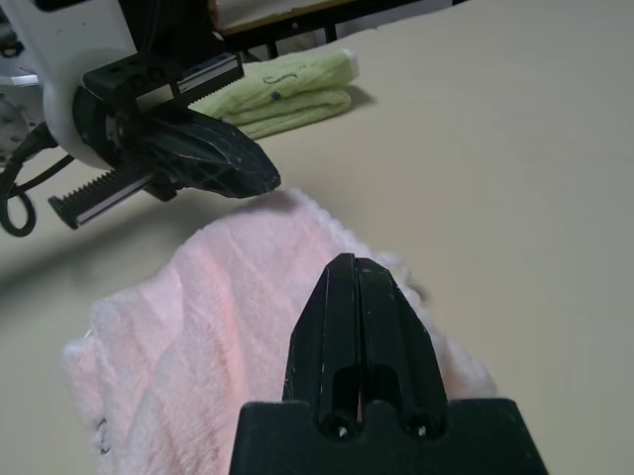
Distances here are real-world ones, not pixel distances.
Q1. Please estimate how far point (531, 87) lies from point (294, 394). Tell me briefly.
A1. Around 16.9 inches.

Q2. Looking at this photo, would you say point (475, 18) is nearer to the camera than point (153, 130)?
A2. no

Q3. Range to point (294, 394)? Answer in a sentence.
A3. The camera is 2.9 inches from point (294, 394).

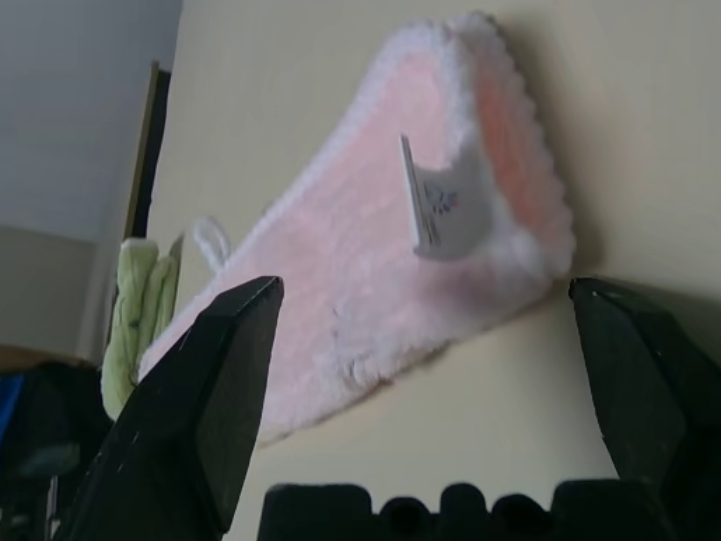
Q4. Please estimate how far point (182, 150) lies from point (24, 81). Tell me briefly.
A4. Around 49.1 inches.

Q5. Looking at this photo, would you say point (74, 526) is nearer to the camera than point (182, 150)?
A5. yes

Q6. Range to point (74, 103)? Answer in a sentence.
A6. The camera is 68.6 inches from point (74, 103).

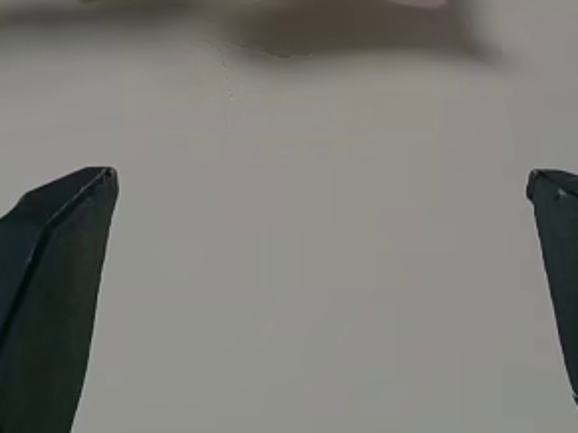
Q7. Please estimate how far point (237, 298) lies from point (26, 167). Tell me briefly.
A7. Around 4.6 inches.

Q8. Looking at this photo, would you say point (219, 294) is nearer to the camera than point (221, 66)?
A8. yes

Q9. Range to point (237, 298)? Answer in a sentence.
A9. The camera is 9.9 inches from point (237, 298).

